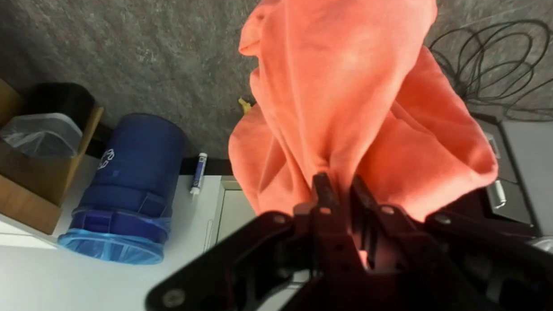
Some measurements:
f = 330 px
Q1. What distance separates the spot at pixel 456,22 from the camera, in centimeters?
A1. Its depth is about 143.4 cm.

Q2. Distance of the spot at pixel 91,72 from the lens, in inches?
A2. Close to 74.1 in.

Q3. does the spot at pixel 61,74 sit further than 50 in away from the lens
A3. yes

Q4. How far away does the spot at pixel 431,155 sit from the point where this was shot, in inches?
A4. Roughly 6.3 in from the viewpoint.

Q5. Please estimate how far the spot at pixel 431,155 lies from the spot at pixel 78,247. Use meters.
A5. They're about 2.222 m apart.

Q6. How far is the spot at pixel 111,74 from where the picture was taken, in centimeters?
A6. Looks like 188.3 cm.

